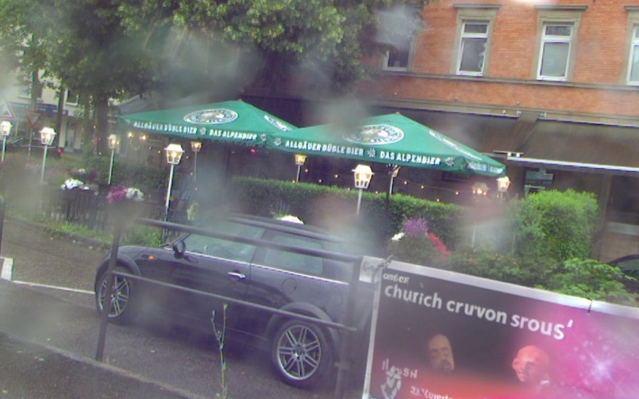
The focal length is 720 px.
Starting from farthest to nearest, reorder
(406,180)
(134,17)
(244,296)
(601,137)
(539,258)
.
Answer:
(406,180) > (601,137) > (134,17) > (539,258) > (244,296)

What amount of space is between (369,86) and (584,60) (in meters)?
7.62

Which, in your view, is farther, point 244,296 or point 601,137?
point 601,137

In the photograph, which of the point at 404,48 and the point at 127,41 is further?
the point at 404,48

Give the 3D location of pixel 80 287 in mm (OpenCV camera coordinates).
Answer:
(-3403, 1202, 10113)

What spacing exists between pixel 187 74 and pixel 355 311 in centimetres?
1415

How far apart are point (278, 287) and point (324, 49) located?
1338 centimetres

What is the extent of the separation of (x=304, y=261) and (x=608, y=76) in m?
19.1

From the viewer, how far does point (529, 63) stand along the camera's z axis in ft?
81.1

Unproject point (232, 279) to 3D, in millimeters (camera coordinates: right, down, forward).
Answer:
(-864, 756, 7050)

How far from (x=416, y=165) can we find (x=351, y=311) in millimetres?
6916

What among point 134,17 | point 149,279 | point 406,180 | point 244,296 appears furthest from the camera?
point 406,180

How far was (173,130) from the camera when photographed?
15816 mm

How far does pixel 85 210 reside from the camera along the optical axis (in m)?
16.7

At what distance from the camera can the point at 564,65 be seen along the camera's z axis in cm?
2449

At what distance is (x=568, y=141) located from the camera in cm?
2302

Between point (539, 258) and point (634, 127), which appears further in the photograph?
point (634, 127)

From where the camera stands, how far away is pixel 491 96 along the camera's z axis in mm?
25259

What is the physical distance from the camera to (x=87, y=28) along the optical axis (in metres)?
21.3

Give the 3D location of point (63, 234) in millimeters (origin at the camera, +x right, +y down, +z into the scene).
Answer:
(-5632, 731, 15522)

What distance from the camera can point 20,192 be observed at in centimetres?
1779

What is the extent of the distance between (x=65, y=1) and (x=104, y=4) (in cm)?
107

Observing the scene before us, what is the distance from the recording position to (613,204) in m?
24.3
